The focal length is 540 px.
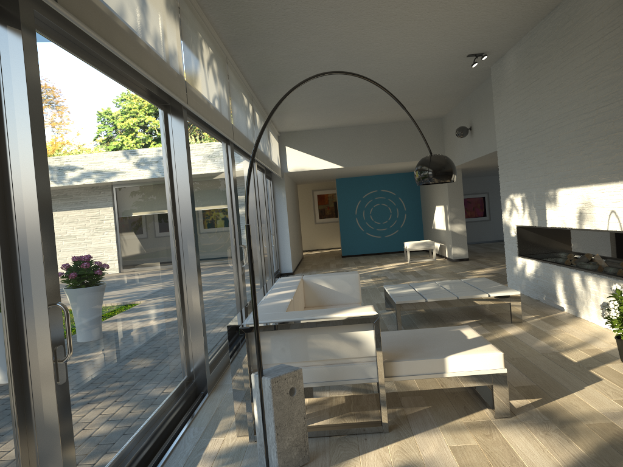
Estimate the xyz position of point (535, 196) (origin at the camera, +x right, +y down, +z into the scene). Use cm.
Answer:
(257, -35, 621)

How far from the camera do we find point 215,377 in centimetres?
414

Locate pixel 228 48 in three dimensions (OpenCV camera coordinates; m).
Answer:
(-0.87, -1.87, 5.66)

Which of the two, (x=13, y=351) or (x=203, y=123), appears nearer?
(x=13, y=351)

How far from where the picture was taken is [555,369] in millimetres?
3796

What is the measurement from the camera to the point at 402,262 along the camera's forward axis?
40.3 feet

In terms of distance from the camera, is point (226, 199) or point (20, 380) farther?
point (226, 199)

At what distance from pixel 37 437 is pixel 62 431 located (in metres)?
0.09

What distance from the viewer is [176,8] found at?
3802mm

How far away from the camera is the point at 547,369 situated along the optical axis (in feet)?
12.5

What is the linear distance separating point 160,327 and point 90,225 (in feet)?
3.55

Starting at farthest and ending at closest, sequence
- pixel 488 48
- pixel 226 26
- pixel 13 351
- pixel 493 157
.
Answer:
1. pixel 493 157
2. pixel 488 48
3. pixel 226 26
4. pixel 13 351

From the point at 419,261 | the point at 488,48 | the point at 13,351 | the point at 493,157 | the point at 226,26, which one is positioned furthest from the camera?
the point at 419,261

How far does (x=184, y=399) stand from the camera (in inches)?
142

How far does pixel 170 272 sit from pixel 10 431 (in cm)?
180

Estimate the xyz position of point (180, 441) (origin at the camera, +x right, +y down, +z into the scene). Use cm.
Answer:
(-75, 123, 308)

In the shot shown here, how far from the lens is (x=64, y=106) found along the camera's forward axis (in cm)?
236

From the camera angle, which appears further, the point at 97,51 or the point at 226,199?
the point at 226,199

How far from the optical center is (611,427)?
2.78m

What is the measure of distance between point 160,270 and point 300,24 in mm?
2889

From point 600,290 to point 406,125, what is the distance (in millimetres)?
7122

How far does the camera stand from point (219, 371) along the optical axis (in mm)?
4322

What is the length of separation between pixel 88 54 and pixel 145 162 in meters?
0.84
